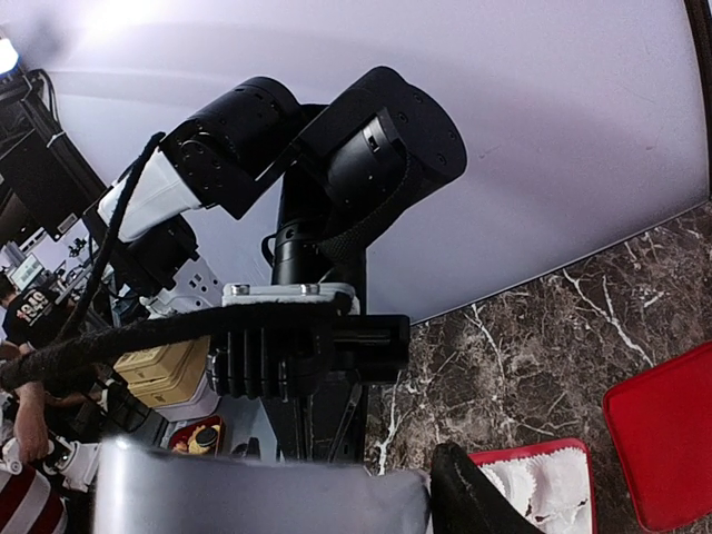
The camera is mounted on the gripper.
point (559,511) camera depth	0.289 metres
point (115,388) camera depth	2.532 metres
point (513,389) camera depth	0.448 metres
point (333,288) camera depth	0.196 metres
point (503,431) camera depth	0.412 metres
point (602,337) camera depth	0.420 metres
